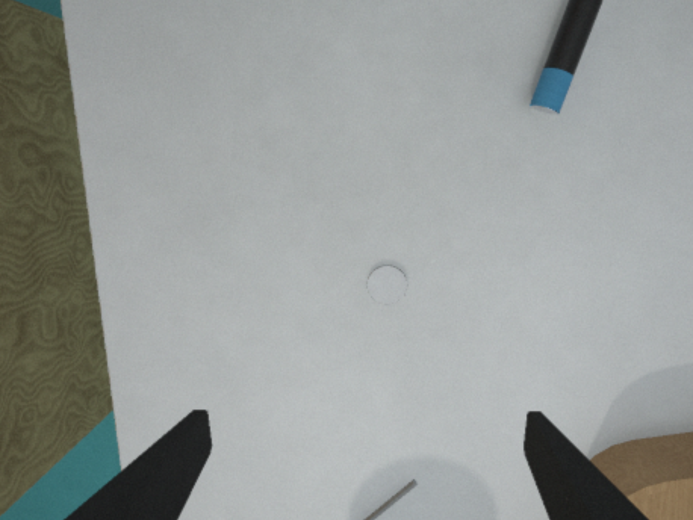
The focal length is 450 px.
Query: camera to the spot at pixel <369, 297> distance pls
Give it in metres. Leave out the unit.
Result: 0.243
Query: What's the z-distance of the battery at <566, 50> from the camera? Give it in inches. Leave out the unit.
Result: 7.5
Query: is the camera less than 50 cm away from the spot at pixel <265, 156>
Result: yes
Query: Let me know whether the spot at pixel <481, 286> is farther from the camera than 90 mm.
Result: yes
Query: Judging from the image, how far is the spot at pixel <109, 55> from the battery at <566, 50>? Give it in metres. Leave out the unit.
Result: 0.212
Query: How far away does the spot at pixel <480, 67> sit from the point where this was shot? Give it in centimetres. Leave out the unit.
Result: 21.0
